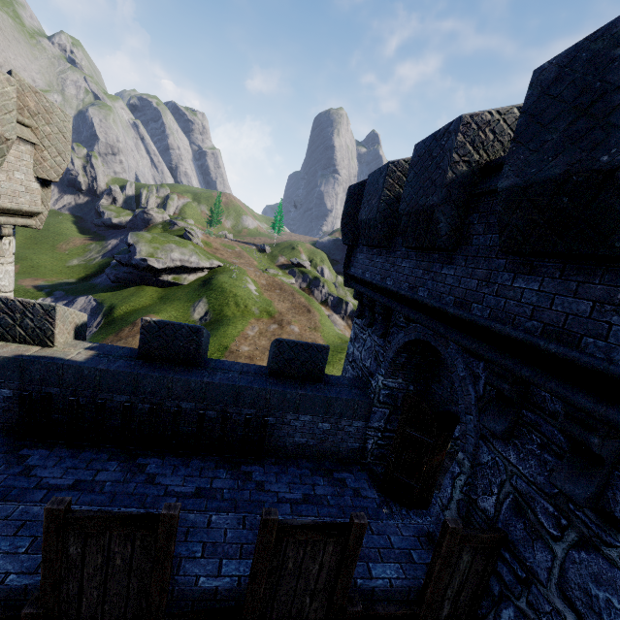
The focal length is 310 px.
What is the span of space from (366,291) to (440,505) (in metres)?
5.14

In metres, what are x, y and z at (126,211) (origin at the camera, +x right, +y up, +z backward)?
(-42.03, 22.72, -71.31)

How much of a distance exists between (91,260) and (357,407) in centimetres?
6815

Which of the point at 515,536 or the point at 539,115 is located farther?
the point at 515,536

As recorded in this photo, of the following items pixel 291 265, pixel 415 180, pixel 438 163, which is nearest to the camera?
pixel 438 163

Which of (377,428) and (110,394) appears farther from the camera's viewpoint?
(377,428)

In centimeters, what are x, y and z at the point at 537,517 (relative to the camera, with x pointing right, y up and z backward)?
(241, -220, -330)

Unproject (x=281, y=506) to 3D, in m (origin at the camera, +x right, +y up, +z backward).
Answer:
(-0.54, -3.78, -5.96)

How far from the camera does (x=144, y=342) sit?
274 inches

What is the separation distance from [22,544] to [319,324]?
3964cm

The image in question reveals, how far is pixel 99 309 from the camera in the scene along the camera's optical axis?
1597 inches

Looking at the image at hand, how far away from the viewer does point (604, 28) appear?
96.0 inches

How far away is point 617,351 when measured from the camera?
2.42 metres

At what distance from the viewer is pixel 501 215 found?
334 centimetres

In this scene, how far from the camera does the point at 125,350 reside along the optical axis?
7328 mm

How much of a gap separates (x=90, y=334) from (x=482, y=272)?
44.1m

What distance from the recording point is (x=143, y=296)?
139ft

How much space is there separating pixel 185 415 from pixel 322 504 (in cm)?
342

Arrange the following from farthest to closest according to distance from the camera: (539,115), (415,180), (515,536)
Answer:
(415,180) → (515,536) → (539,115)

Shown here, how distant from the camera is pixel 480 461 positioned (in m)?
4.15

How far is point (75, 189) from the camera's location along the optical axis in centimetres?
7502

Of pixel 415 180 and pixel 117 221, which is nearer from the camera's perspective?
pixel 415 180

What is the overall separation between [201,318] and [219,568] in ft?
125
